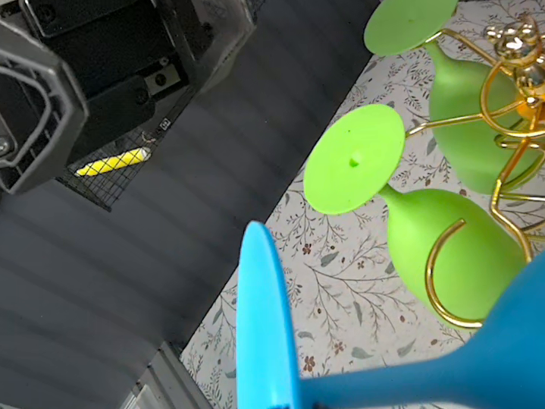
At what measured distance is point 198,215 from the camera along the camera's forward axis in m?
0.876

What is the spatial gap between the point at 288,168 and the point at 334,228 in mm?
222

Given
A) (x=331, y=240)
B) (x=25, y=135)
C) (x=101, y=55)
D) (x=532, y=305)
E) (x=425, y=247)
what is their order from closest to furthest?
1. (x=532, y=305)
2. (x=25, y=135)
3. (x=101, y=55)
4. (x=425, y=247)
5. (x=331, y=240)

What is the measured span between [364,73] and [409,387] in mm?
823

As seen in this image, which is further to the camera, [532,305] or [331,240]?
[331,240]

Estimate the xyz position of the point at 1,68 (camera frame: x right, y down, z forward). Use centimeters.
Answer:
(-8.7, -4.2, 16.7)

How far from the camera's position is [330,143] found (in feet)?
1.106

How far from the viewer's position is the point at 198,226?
881 millimetres

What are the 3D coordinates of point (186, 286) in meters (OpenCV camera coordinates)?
(-0.145, 0.125, 0.899)

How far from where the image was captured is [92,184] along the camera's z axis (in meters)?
0.682

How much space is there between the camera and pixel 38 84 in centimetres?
15.8

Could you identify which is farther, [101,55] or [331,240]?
[331,240]

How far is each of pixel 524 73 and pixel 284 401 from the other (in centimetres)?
22.3

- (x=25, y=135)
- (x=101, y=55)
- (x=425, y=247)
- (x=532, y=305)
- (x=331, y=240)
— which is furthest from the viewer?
(x=331, y=240)

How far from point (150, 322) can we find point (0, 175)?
0.713 m

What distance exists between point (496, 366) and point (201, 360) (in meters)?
0.731

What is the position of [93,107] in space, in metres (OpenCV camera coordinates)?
(-0.077, -0.040, 0.223)

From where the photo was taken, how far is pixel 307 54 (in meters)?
0.900

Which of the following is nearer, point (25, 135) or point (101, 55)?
point (25, 135)

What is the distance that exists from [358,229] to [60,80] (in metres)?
0.601

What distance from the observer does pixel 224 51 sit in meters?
0.206

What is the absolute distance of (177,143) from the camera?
821 millimetres

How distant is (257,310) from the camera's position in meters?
0.130
